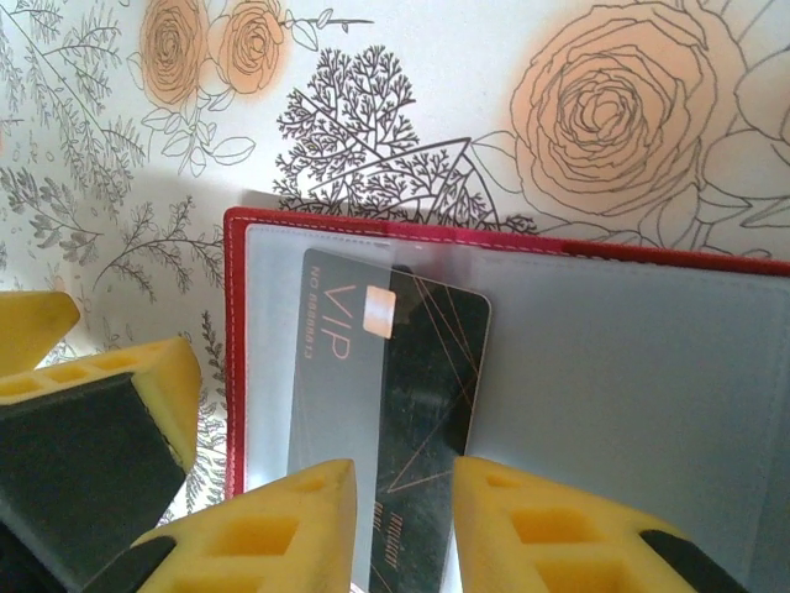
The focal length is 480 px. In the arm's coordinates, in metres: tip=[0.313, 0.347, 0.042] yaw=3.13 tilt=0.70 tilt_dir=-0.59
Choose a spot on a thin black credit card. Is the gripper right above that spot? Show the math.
Thin black credit card: at (390, 345)
Going straight down, the gripper lands at: (457, 444)
Gap right in the picture: about -0.018 m
Gap up in the picture: about 0.022 m
Picture right, in the arm's axes = (cos(yaw), sin(yaw)) = (cos(3.13), sin(3.13)) = (-1.000, 0.012)
Picture up, in the arm's axes = (-sin(yaw), cos(yaw)) = (-0.012, -1.000)
Move = gap right * picture right + gap up * picture up = -0.018 * (-1.000, 0.012) + 0.022 * (-0.012, -1.000) = (0.018, -0.022) m
Target = tip + move = (0.313, 0.347) + (0.018, -0.022) = (0.331, 0.325) m
Distance to move = sqrt(0.018^2 + (-0.022)^2) = 0.028 m
Lined up (within 0.02 m)? 0.028 >= 0.02, so no
